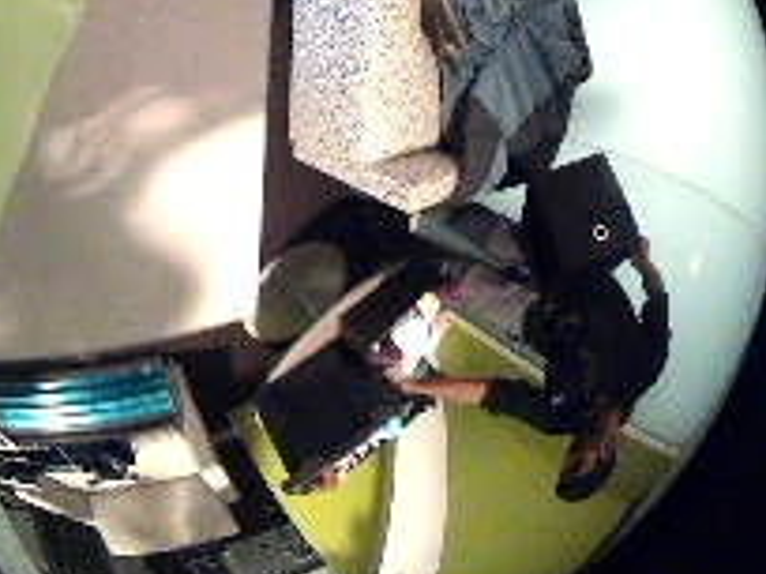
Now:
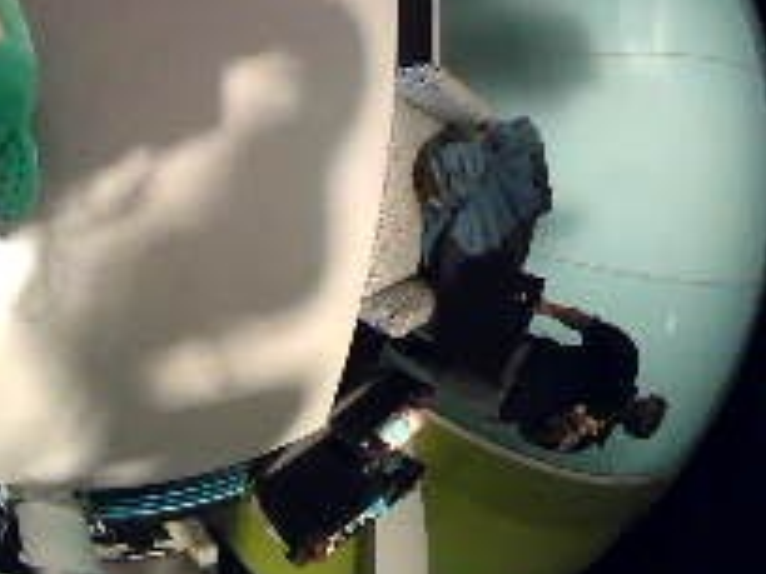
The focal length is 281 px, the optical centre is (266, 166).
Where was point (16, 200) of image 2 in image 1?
moved
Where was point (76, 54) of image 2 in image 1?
out of view
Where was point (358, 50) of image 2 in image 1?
out of view
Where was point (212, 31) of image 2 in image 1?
out of view
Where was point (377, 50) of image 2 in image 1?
out of view
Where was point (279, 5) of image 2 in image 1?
out of view
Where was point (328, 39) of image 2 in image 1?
out of view
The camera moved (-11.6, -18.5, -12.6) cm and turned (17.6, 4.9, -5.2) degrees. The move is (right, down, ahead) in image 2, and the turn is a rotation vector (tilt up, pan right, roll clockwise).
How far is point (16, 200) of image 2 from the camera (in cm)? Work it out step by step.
Match in image 1: it moved, so can't triangulate
Depth ≈ 9.1 cm
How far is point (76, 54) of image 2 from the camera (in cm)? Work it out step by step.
Match in image 1: out of view, so can't triangulate
Depth ≈ 14.2 cm
